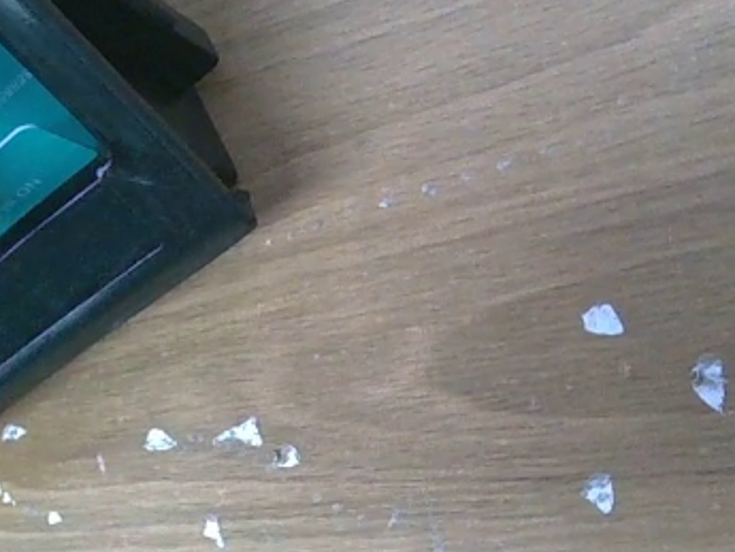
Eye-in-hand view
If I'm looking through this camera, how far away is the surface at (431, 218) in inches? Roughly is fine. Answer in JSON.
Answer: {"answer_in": 7}
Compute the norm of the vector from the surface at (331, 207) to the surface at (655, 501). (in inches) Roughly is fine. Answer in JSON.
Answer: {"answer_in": 4}
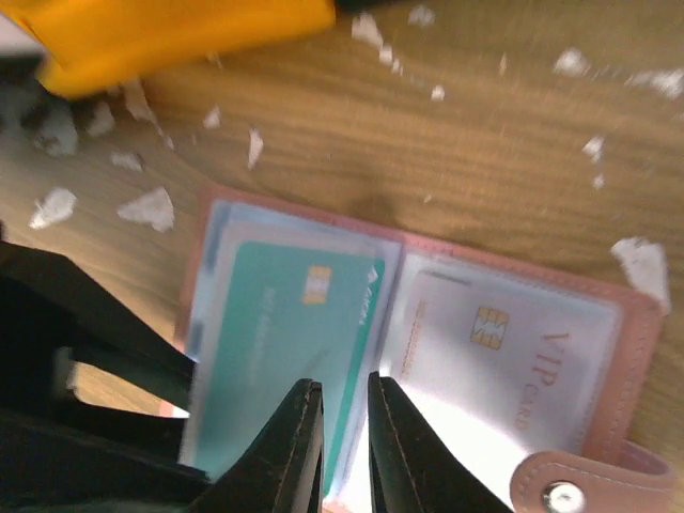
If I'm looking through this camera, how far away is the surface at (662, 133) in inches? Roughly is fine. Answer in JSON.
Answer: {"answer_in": 4}
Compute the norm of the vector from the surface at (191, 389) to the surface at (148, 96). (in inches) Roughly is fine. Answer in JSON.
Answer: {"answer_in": 5}
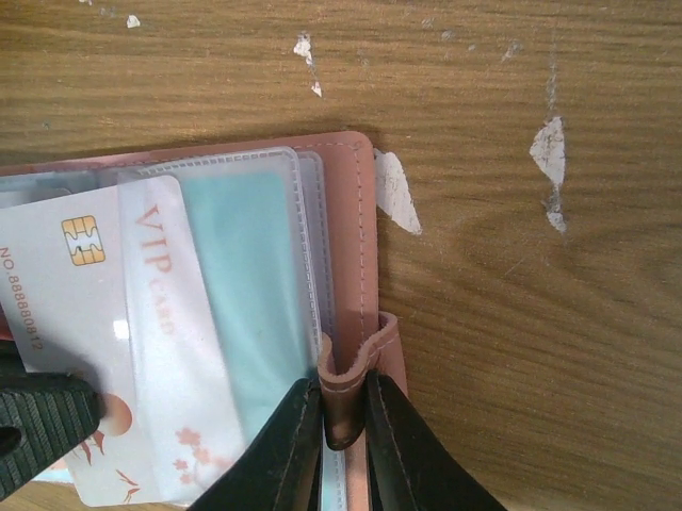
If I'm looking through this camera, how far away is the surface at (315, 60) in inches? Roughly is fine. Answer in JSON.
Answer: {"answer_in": 4}
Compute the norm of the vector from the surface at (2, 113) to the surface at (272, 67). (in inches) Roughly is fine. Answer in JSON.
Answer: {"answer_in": 4}
